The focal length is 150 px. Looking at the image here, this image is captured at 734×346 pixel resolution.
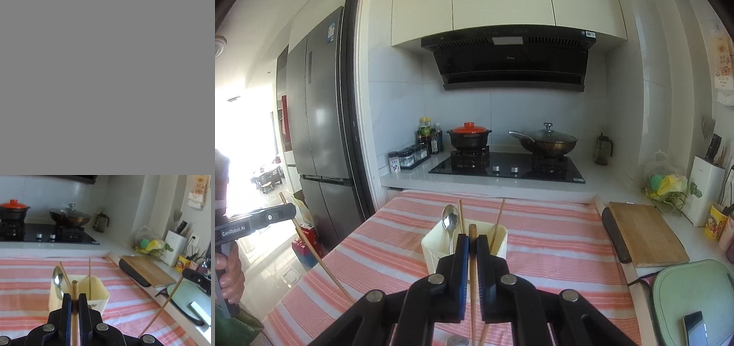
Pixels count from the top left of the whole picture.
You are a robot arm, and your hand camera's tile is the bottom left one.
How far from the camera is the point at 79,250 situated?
0.881m

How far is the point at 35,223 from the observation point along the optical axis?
1118 mm

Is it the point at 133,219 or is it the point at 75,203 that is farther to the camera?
the point at 75,203

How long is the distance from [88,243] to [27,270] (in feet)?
1.613

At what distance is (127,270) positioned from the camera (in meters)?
0.864

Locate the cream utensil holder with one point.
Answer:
(100, 293)

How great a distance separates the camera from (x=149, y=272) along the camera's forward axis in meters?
0.815

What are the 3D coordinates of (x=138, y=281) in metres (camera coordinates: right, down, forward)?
(0.181, 0.113, 0.787)

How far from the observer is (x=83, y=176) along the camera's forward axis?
1146 millimetres

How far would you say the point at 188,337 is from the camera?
0.515m

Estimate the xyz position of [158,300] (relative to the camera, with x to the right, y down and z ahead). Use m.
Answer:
(0.266, 0.189, 0.675)

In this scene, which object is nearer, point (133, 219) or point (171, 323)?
point (171, 323)

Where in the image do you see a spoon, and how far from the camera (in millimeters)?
[57,280], 429 millimeters

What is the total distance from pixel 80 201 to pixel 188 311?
1.242 meters

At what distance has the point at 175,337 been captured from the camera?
0.506 metres

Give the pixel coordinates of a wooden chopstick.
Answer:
(74, 332)

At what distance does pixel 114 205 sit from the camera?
1311mm

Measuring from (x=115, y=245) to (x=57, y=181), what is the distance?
2.473ft

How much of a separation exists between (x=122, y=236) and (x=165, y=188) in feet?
1.831
